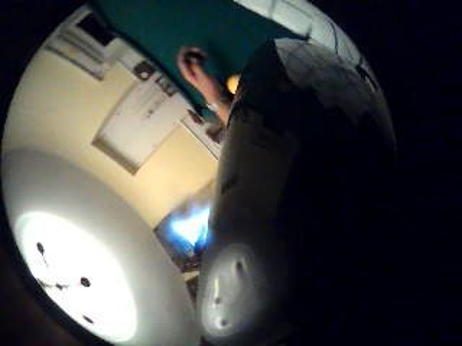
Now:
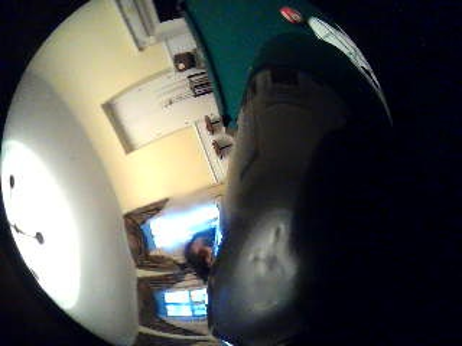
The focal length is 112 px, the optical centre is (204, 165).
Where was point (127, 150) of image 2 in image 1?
[133, 172]
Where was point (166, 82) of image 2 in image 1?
[139, 95]
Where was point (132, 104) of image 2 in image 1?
[118, 129]
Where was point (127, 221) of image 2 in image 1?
[158, 233]
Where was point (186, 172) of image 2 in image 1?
[193, 169]
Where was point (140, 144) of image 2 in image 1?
[142, 161]
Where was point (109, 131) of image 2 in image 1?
[109, 162]
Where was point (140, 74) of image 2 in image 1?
[112, 99]
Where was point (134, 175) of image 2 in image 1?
[148, 190]
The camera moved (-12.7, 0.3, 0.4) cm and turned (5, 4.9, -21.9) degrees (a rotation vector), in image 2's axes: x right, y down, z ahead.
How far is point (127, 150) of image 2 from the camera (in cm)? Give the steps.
In image 1: (133, 172)
Lens distortion: too large to triangulate
Estimated depth ≈ 249.0 cm
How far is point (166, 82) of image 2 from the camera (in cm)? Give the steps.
In image 1: (139, 95)
Lens distortion: too large to triangulate
Estimated depth ≈ 206.3 cm
